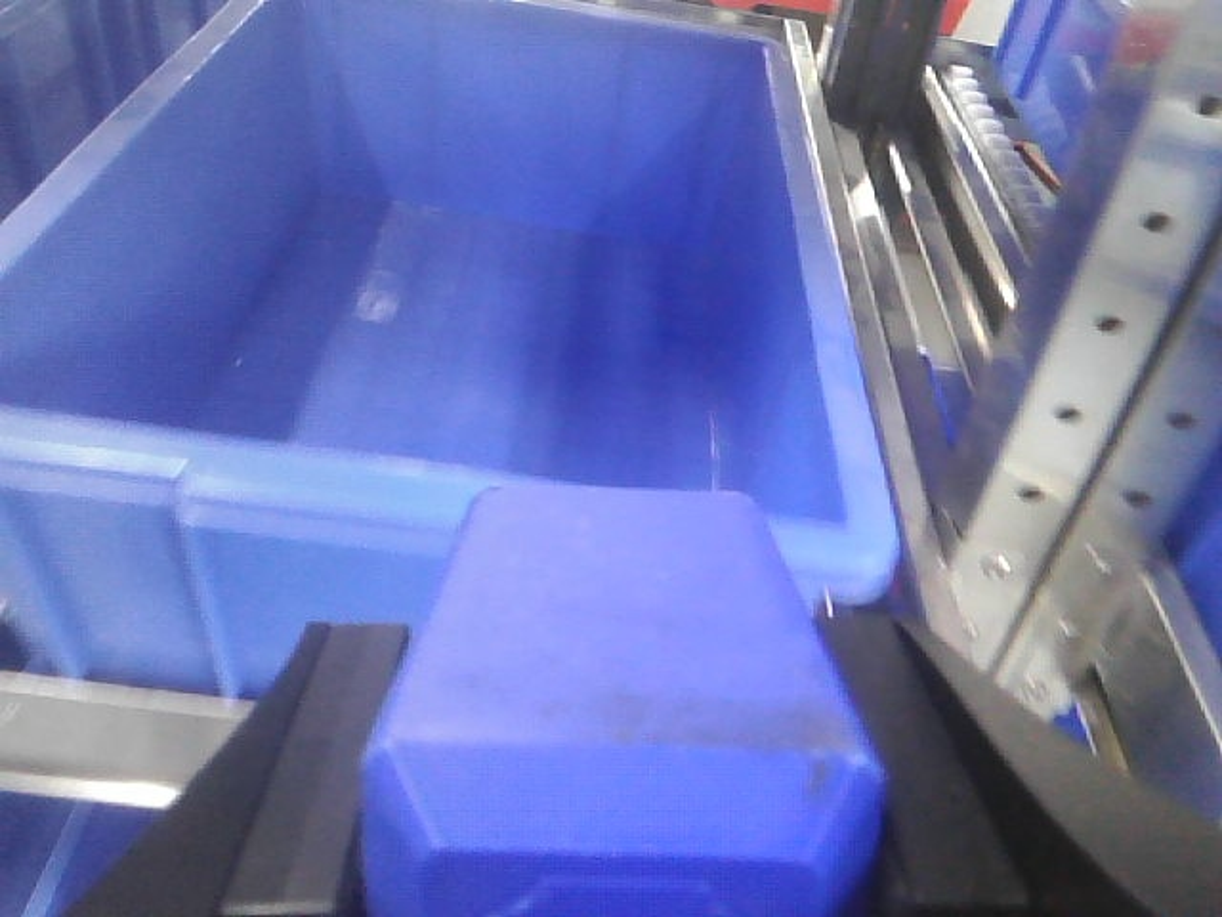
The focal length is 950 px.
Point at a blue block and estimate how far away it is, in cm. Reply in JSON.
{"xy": [617, 734], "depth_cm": 7.2}
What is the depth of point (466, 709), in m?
0.07
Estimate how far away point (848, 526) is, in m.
0.33
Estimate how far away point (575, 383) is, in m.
0.62
